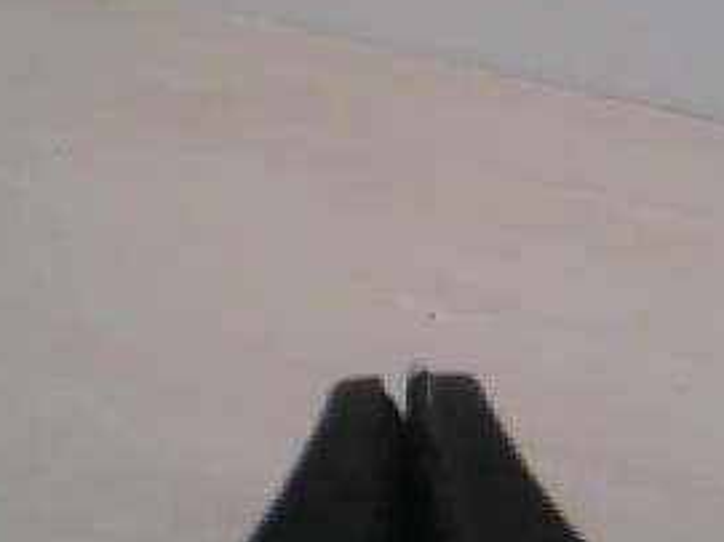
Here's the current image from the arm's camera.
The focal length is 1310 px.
Out of point (12, 126) and point (359, 436), the one further from the camera is point (12, 126).
From the viewpoint of this photo, point (546, 185) is 599 millimetres away.
The z-distance from the camera to point (613, 508) is 433 millimetres.
The difference in camera distance, point (522, 391) minus point (490, 535), is 385 millimetres.
The camera is separated from point (150, 380) by 450 millimetres.
Between point (613, 508) and point (12, 126), the distance is 306 millimetres.
